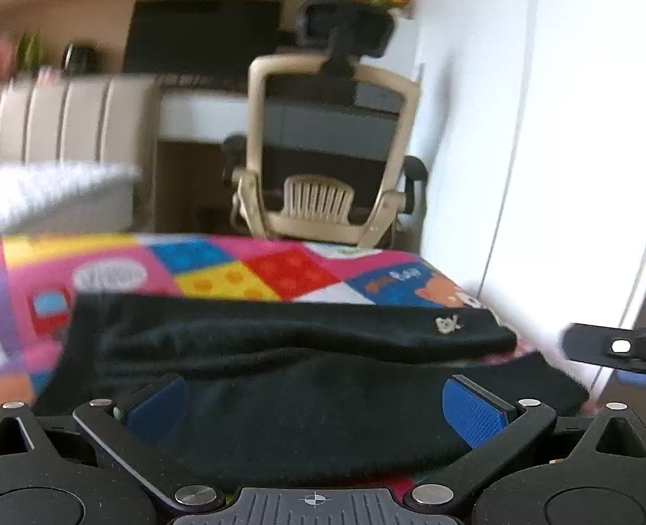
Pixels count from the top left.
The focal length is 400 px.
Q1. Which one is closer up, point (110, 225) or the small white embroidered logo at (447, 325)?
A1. Measured from the camera, the closer of point (110, 225) and the small white embroidered logo at (447, 325) is the small white embroidered logo at (447, 325).

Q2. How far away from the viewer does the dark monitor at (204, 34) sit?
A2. From the lens, the dark monitor at (204, 34) is about 59.0 inches away.

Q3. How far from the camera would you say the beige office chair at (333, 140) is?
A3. The beige office chair at (333, 140) is at a depth of 43.1 inches.

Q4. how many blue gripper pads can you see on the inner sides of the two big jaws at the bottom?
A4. There are two blue pads.

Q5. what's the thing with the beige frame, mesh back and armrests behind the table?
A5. It's an office chair.

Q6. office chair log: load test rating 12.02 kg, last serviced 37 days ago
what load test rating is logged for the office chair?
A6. The logged load test rating is 12.02 kg.

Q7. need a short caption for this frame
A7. Gripper over dark folded fabric

